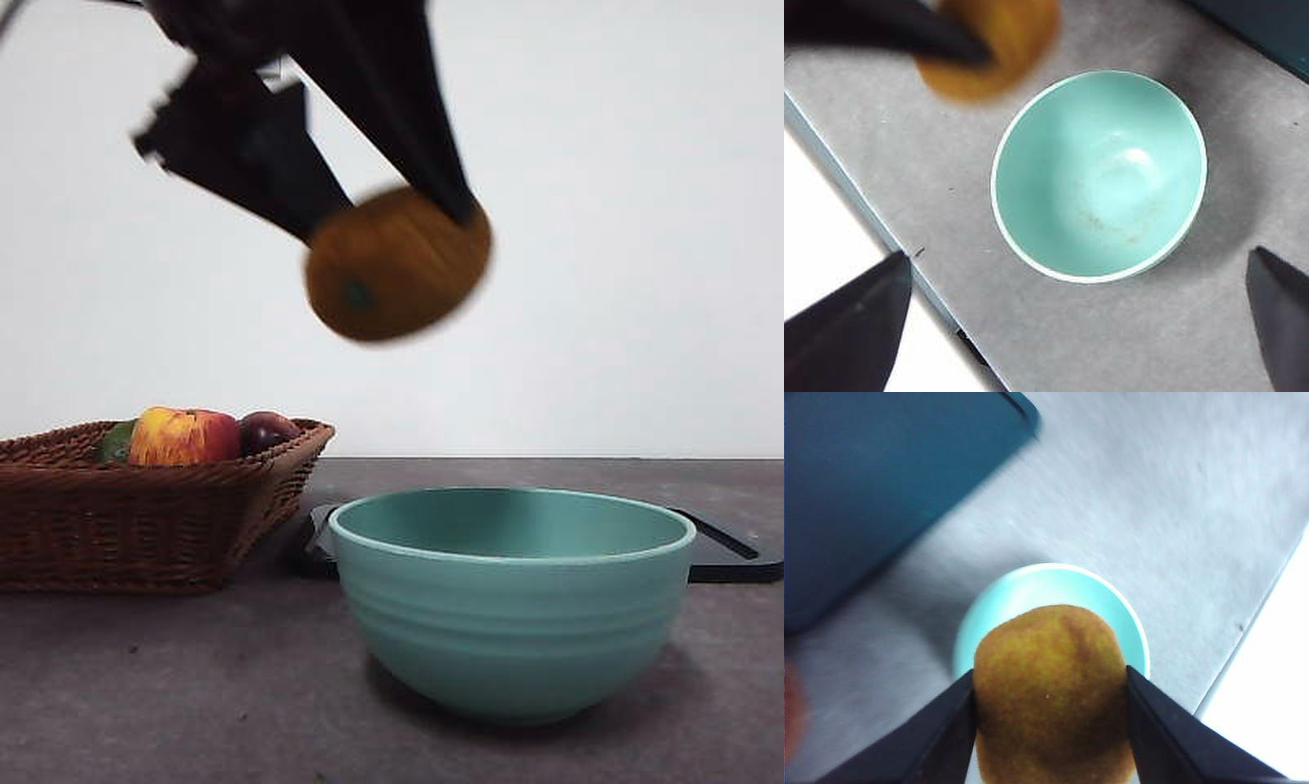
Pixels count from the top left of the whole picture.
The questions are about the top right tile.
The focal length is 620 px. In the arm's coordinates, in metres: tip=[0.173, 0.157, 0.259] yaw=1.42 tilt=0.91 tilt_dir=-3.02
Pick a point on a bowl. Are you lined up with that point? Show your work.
Bowl: at (1097, 176)
Going straight down, the gripper lands at: (1224, 385)
Gap right in the picture ≈ -0.063 m
Gap up in the picture ≈ 0.120 m
Picture right, in the arm's axes = (cos(yaw), sin(yaw)) = (cos(1.42), sin(1.42)) = (0.150, 0.989)
Picture up, in the arm's axes = (-sin(yaw), cos(yaw)) = (-0.989, 0.150)
Move = gap right · picture right + gap up · picture up = -0.063 · (0.150, 0.989) + 0.120 · (-0.989, 0.150) = (-0.128, -0.044) m
Goal = tip + move = (0.173, 0.157) + (-0.128, -0.044) = (0.045, 0.113) m
Length of the move = √((-0.128)² + (-0.044)²) = 0.135 m
Lined up (within 0.02 m)? 0.135 ≥ 0.02, so no
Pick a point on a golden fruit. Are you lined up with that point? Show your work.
Golden fruit: at (988, 28)
Going straight down, the gripper lands at: (1224, 385)
Gap right in the picture ≈ -0.049 m
Gap up in the picture ≈ 0.100 m
Picture right, in the arm's axes = (cos(yaw), sin(yaw)) = (cos(1.42), sin(1.42)) = (0.150, 0.989)
Picture up, in the arm's axes = (-sin(yaw), cos(yaw)) = (-0.989, 0.150)
Move = gap right · picture right + gap up · picture up = -0.049 · (0.150, 0.989) + 0.100 · (-0.989, 0.150) = (-0.106, -0.033) m
Goal = tip + move = (0.173, 0.157) + (-0.106, -0.033) = (0.067, 0.124) m
Length of the move = √((-0.106)² + (-0.033)²) = 0.111 m
Lined up (within 0.02 m)? 0.111 ≥ 0.02, so no
